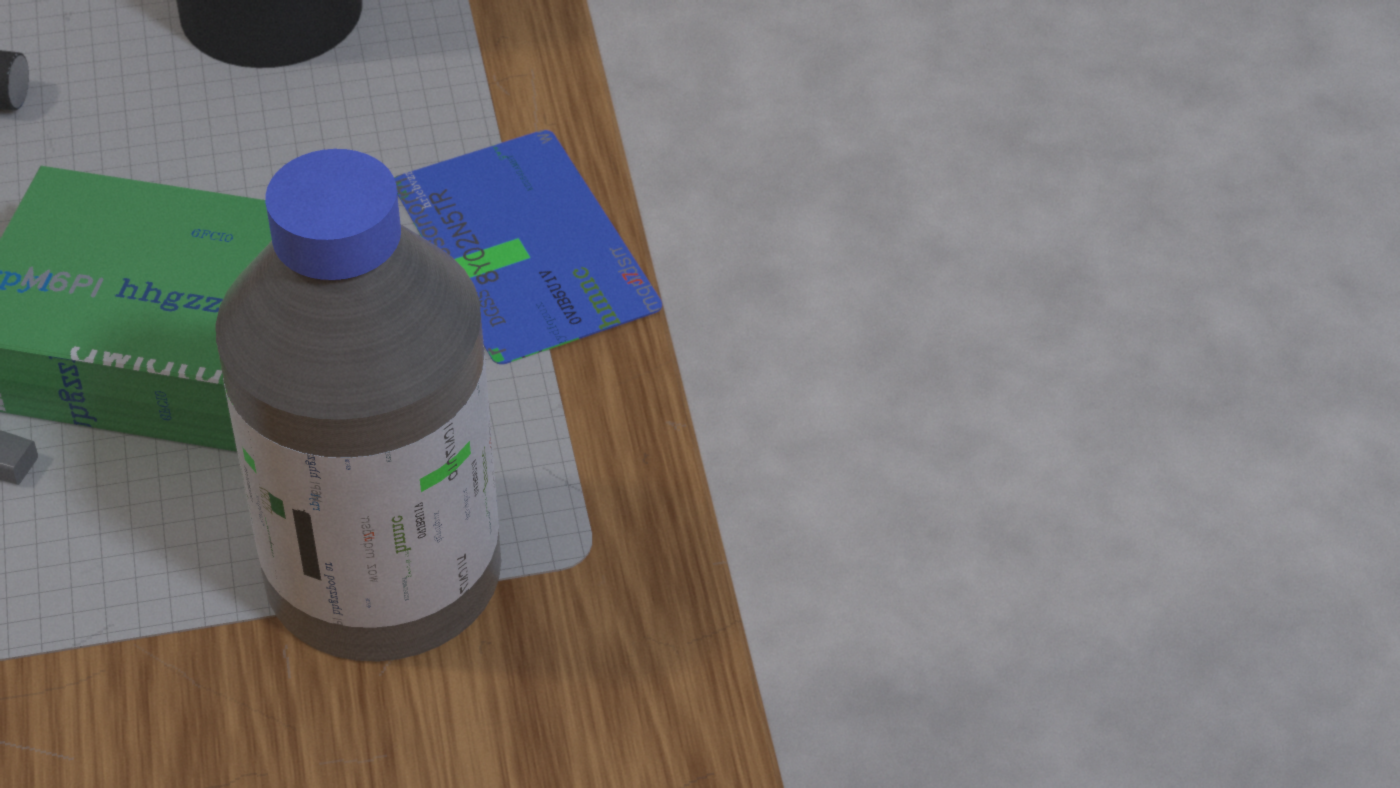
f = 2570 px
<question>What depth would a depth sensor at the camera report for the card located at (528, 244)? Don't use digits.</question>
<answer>Seventy-seven centimetres</answer>
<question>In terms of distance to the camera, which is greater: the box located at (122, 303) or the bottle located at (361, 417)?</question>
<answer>The box</answer>
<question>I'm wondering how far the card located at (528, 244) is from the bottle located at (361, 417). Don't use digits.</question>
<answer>Eighteen centimetres</answer>
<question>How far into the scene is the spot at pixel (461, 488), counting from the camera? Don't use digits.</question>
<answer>Sixty-four centimetres</answer>
